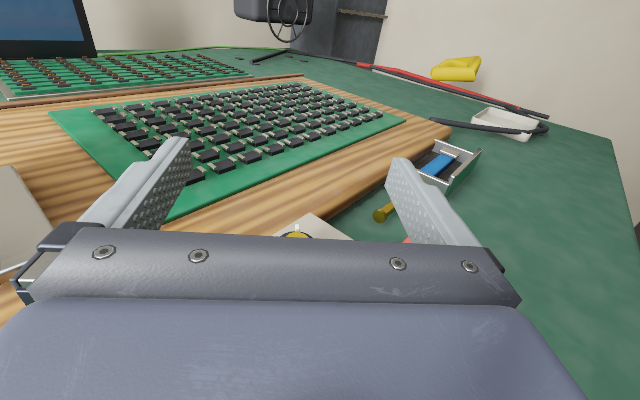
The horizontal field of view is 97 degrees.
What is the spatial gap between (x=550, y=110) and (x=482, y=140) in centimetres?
128.6

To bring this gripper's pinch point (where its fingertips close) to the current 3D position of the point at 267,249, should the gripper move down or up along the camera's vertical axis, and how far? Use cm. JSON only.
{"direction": "down", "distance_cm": 3.3}

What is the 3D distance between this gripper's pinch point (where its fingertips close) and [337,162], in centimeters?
30.5

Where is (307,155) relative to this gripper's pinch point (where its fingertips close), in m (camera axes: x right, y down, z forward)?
(-0.005, -0.049, 0.287)

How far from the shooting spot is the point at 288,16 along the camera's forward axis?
1171 mm

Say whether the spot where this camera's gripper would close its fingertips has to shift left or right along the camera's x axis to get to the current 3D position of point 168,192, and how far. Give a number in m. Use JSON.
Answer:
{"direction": "left", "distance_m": 0.053}

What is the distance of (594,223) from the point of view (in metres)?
0.492

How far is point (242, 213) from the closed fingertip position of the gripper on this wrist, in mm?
182

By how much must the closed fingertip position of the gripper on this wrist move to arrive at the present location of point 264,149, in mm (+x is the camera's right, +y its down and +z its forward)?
(-68, -55, 264)

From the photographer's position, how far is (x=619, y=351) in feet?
0.950

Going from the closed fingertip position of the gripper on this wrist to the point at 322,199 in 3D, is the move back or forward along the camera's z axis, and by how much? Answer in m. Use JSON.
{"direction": "forward", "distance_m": 0.207}

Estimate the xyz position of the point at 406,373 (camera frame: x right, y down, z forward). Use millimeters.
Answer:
(16, 32, 52)

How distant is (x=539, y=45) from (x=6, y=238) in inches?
85.35

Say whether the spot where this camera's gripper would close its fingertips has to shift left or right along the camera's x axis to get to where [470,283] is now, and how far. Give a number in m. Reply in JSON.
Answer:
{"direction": "right", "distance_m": 0.053}

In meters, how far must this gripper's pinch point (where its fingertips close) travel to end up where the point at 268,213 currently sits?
0.179

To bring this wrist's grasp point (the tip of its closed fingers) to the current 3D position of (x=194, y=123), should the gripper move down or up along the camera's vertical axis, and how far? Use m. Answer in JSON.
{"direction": "up", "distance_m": 0.106}

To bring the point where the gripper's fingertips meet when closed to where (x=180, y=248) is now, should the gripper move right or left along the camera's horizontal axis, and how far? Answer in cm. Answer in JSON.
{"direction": "left", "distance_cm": 2.0}

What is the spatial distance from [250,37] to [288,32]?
315 mm

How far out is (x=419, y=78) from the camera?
4.551ft

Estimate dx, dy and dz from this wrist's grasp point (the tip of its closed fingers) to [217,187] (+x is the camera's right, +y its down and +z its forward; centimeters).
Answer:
(-11.0, 0.5, 18.4)
